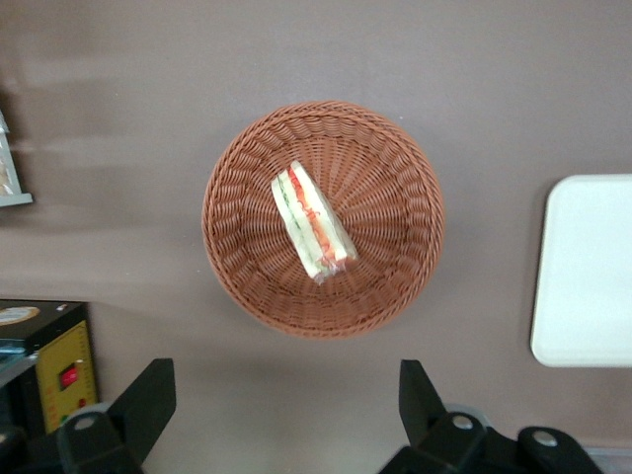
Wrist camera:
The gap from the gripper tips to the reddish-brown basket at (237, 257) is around 358 millimeters.
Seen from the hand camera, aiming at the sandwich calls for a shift up.
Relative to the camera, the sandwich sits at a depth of 419 millimeters.
